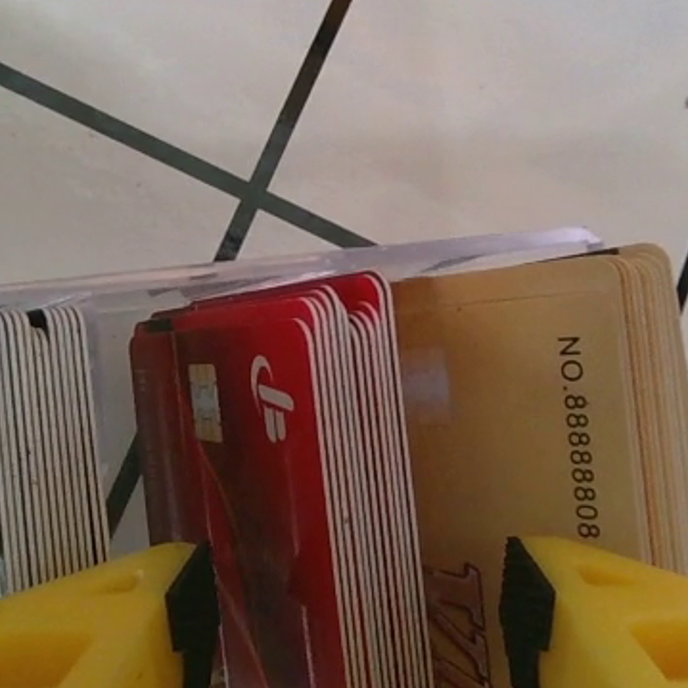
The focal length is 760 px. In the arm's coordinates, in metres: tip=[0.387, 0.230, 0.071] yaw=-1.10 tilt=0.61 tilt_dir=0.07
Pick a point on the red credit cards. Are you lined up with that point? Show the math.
Red credit cards: pixel (284, 466)
Going straight down, the gripper lands at: (357, 580)
Error right in the picture: about -0.010 m
Error up in the picture: about 0.015 m
Picture right, in the arm's axes = (cos(yaw), sin(yaw)) = (cos(-1.10), sin(-1.10)) = (0.454, -0.891)
Picture up, in the arm's axes = (-sin(yaw), cos(yaw)) = (0.891, 0.454)
Move = error right * picture right + error up * picture up = -0.010 * (0.454, -0.891) + 0.015 * (0.891, 0.454) = (0.009, 0.016) m
New position = tip + move = (0.387, 0.230) + (0.009, 0.016) = (0.396, 0.246) m
Distance to move = sqrt(0.009^2 + 0.016^2) = 0.018 m
Lined up (within 0.02 m)? 0.018 < 0.02, so yes
